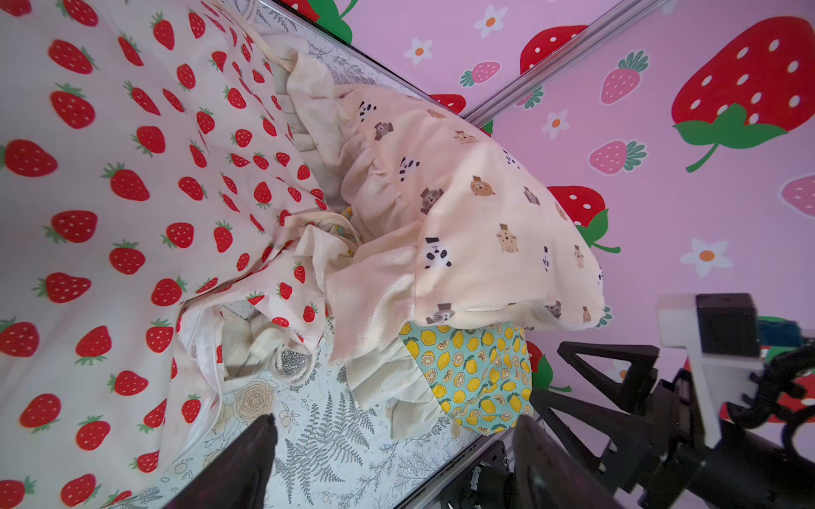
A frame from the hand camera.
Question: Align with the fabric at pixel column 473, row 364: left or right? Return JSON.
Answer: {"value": "right"}

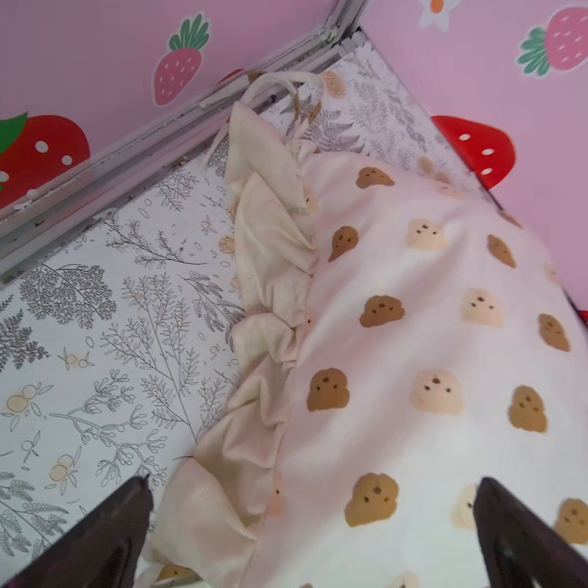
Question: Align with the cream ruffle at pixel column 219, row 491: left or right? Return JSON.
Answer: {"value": "left"}

